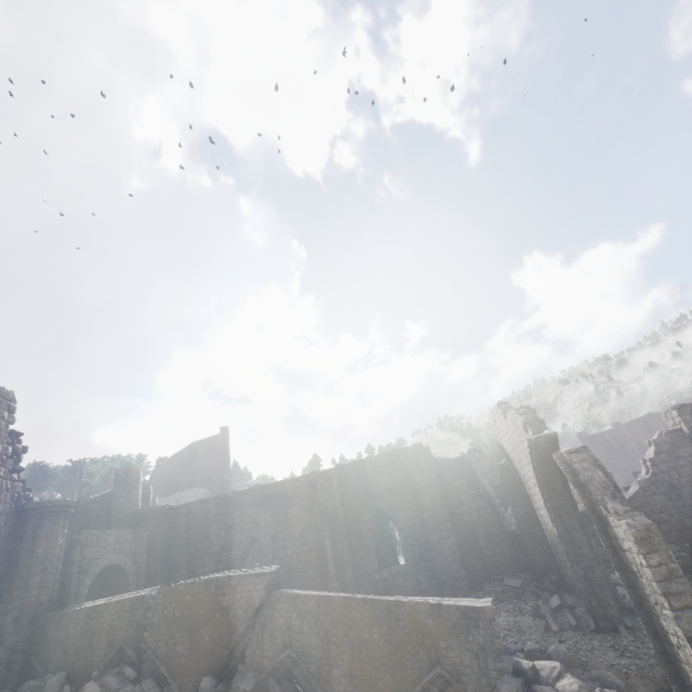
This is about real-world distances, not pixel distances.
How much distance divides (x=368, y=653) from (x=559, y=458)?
24.5 ft

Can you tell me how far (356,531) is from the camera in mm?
19125

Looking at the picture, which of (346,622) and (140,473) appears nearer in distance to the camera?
(346,622)

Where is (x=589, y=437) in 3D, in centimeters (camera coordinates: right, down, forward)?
(3931, 1473, 5578)

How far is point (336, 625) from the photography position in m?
9.48

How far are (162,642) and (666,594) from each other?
13516 mm

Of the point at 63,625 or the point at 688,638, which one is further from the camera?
the point at 63,625

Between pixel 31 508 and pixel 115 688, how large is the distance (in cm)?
811

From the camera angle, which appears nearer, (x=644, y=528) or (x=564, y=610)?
(x=644, y=528)

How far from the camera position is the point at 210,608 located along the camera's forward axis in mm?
10594

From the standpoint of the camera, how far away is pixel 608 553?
8656 millimetres

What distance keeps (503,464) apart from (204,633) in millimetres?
14500

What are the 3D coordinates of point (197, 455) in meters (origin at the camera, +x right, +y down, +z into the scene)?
(-23.03, 17.00, 53.59)

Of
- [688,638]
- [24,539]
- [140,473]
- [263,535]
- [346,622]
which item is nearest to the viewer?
[688,638]

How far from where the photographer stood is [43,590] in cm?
1338

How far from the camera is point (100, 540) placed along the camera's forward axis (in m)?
16.8

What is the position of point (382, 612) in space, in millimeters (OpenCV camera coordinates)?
(976, 7180, 9320)

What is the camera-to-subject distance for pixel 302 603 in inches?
392

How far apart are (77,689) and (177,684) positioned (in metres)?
3.67

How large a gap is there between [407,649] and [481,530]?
10749 millimetres

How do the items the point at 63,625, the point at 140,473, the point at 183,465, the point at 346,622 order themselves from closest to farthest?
the point at 346,622, the point at 63,625, the point at 140,473, the point at 183,465

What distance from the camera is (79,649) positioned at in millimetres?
11828

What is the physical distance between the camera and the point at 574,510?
11844 millimetres
